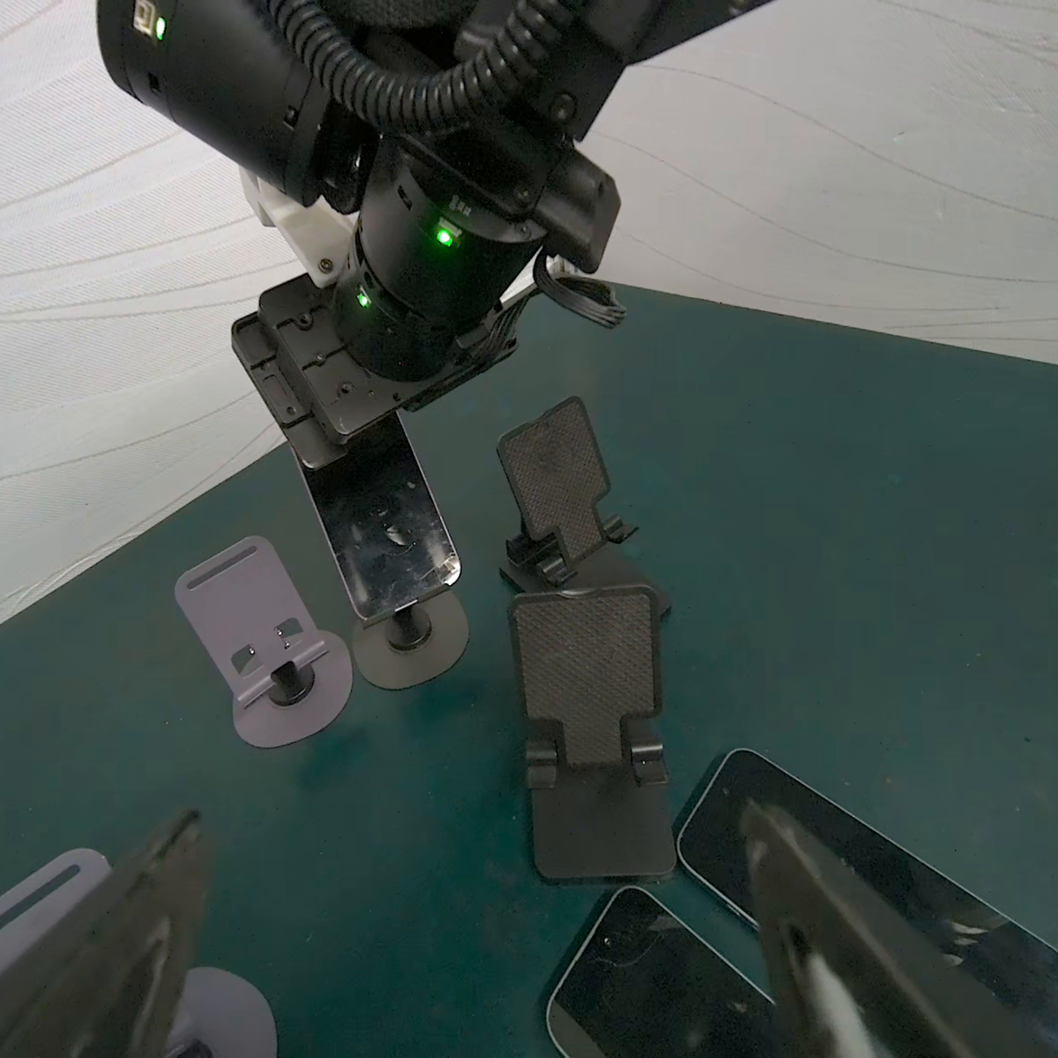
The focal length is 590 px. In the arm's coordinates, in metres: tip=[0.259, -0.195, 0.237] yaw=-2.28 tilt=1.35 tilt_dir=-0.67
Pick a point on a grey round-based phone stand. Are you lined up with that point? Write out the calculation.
Grey round-based phone stand: at (412, 646)
Going straight down, the gripper lands: below the picture
Gap right in the picture ≈ -0.076 m
Gap up in the picture ≈ 0.221 m
Picture right, in the arm's axes = (cos(yaw), sin(yaw)) = (cos(-2.28), sin(-2.28)) = (-0.651, -0.759)
Picture up, in the arm's axes = (-sin(yaw), cos(yaw)) = (0.759, -0.651)
Move = gap right × picture right + gap up × picture up = -0.076 × (-0.651, -0.759) + 0.221 × (0.759, -0.651) = (0.217, -0.086) m
New position = tip + move = (0.259, -0.195) + (0.217, -0.086) = (0.476, -0.281) m
Length of the move = √(0.217² + (-0.086)²) = 0.233 m
Lined up (within 0.02 m)? 0.233 ≥ 0.02, so no
